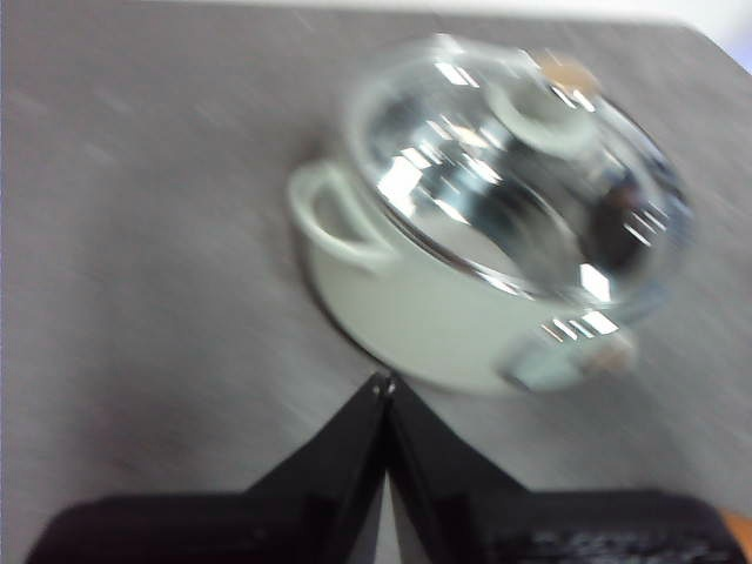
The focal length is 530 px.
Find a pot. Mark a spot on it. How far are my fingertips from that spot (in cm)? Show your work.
Where the fingertips would meet: pixel (389, 410), depth ≈ 12.3 cm
Pot: pixel (491, 220), depth ≈ 49.2 cm
Forward = object depth - fingertip depth = 49.2 - 12.3 = 36.9 cm
Right of the fingertips ≈ 9.7 cm
Down from the fingertips ≈ -8.7 cm
Straight-line distance = √(forward² + right² + down²) = √(36.9² + 9.7² + (-8.7)²) = 39.1 cm
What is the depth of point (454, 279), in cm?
28.5
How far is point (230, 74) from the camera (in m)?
0.553
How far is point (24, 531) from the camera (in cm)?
28.0
